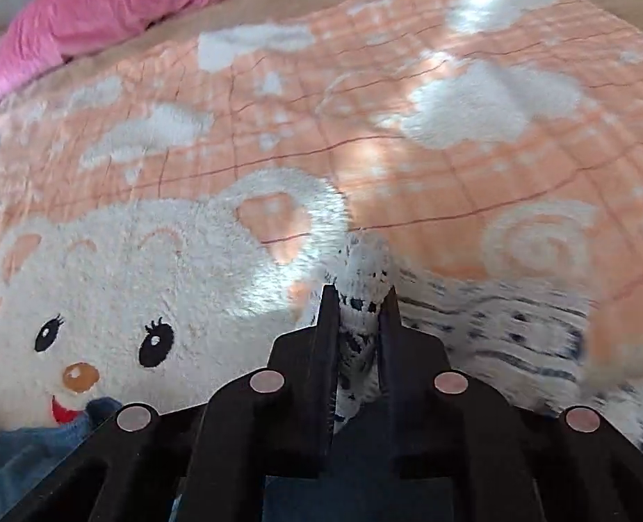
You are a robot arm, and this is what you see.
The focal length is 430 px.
* **the peach bear blanket near (425, 172) depth estimate:** 26.7 centimeters
* **spatial distance the surface at (521, 176) to the surface at (509, 153):** 2.2 centimeters
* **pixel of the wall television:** no wall television in this image
* **the surface at (382, 10) depth (from camera):** 39.6 centimeters
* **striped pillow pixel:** no striped pillow visible
